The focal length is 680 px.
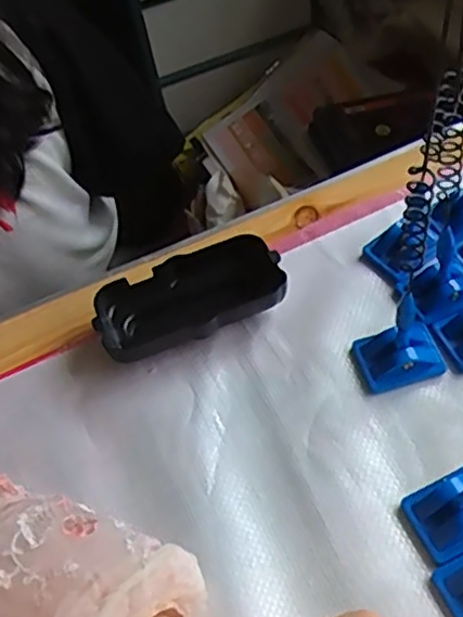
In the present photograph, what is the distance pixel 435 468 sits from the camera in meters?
0.34

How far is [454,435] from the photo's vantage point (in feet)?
1.17

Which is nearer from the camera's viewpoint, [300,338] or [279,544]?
[279,544]

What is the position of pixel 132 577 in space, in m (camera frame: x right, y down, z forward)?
(-0.037, 0.102, 0.264)

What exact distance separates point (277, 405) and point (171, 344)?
69 millimetres

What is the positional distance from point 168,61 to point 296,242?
2.664ft

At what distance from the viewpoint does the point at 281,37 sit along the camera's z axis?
1192 millimetres

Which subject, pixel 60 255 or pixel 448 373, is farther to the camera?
pixel 60 255

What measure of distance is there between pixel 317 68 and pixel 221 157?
0.22m

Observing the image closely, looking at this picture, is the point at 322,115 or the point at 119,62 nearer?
the point at 119,62

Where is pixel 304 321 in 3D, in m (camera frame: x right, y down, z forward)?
(0.044, 0.008, 0.406)

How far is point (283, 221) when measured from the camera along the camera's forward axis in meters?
0.46

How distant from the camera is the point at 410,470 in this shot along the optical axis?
34.6cm

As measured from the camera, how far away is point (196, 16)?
1.12 m

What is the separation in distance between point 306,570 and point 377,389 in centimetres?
10.3

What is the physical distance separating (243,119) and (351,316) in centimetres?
84.8

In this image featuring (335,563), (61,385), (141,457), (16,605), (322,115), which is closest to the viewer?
(16,605)

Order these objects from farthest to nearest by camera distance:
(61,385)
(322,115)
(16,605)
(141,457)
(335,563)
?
(322,115) > (61,385) > (141,457) > (335,563) > (16,605)

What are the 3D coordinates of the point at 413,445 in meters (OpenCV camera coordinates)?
(0.095, 0.071, 0.355)

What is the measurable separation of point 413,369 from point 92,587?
0.659ft

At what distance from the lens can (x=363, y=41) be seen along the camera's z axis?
4.060 ft

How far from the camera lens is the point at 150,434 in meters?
0.37

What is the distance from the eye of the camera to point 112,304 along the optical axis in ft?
1.35
